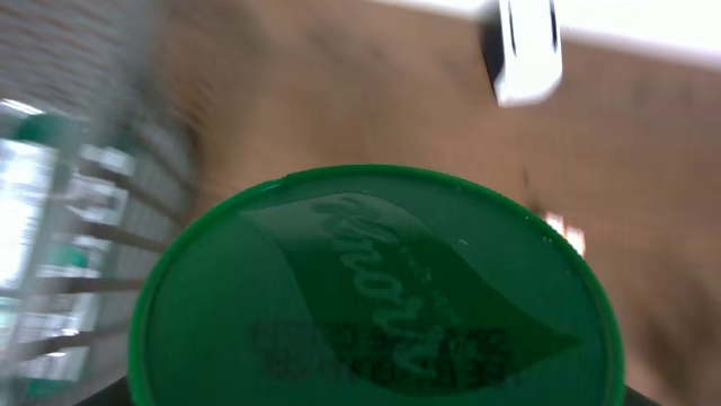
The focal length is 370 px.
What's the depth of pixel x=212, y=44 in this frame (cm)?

around 49.5 centimeters

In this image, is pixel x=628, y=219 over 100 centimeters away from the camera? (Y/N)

N

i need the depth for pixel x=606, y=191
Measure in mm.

around 532 millimeters

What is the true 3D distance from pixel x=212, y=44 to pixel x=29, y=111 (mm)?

around 221 millimeters

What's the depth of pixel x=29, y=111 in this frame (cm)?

around 40.3 centimeters

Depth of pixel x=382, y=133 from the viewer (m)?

around 0.502 meters

